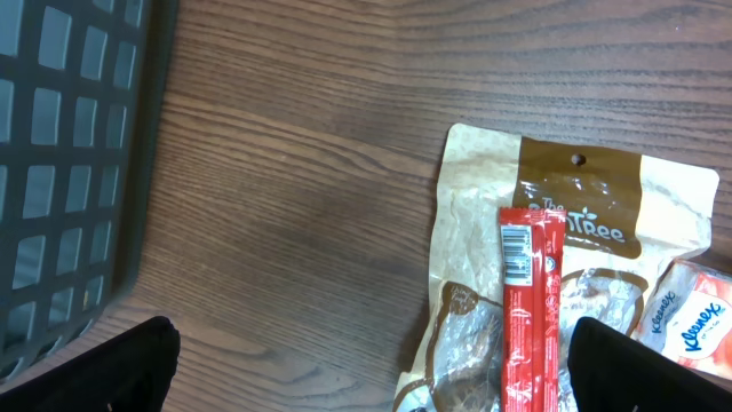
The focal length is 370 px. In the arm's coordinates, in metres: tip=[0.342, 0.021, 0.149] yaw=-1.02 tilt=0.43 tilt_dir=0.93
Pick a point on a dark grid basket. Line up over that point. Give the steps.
Dark grid basket: at (85, 47)
Going straight down, the gripper lands at: (404, 244)
Error right in the picture ≈ -0.157 m
Error up in the picture ≈ 0.107 m
Picture right, in the arm's axes = (cos(yaw), sin(yaw)) = (cos(-1.02), sin(-1.02)) = (0.523, -0.852)
Picture up, in the arm's axes = (-sin(yaw), cos(yaw)) = (0.852, 0.523)
Move = error right × picture right + error up × picture up = -0.157 × (0.523, -0.852) + 0.107 × (0.852, 0.523) = (0.009, 0.190) m
Target = tip + move = (0.342, 0.021) + (0.009, 0.190) = (0.351, 0.211) m
Length of the move = √(0.009² + 0.190²) = 0.190 m
Lined up before the move (within 0.02 m)? 0.190 ≥ 0.02, so no
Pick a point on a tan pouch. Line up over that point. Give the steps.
Tan pouch: at (636, 199)
Going straight down, the gripper lands at: (404, 244)
Error right in the picture ≈ 0.133 m
Error up in the picture ≈ 0.033 m
Picture right, in the arm's axes = (cos(yaw), sin(yaw)) = (cos(-1.02), sin(-1.02)) = (0.523, -0.852)
Picture up, in the arm's axes = (-sin(yaw), cos(yaw)) = (0.852, 0.523)
Move = error right × picture right + error up × picture up = 0.133 × (0.523, -0.852) + 0.033 × (0.852, 0.523) = (0.098, -0.096) m
Target = tip + move = (0.342, 0.021) + (0.098, -0.096) = (0.440, -0.075) m
Length of the move = √(0.098² + (-0.096)²) = 0.137 m
Lined up before the move (within 0.02 m)? 0.137 ≥ 0.02, so no
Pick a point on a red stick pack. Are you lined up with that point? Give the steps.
Red stick pack: at (532, 228)
Going straight down, the gripper lands at: (404, 244)
Error right in the picture ≈ 0.072 m
Error up in the picture ≈ 0.018 m
Picture right, in the arm's axes = (cos(yaw), sin(yaw)) = (cos(-1.02), sin(-1.02)) = (0.523, -0.852)
Picture up, in the arm's axes = (-sin(yaw), cos(yaw)) = (0.852, 0.523)
Move = error right × picture right + error up × picture up = 0.072 × (0.523, -0.852) + 0.018 × (0.852, 0.523) = (0.053, -0.052) m
Target = tip + move = (0.342, 0.021) + (0.053, -0.052) = (0.395, -0.031) m
Length of the move = √(0.053² + (-0.052)²) = 0.074 m
Lined up (within 0.02 m)? 0.074 ≥ 0.02, so no
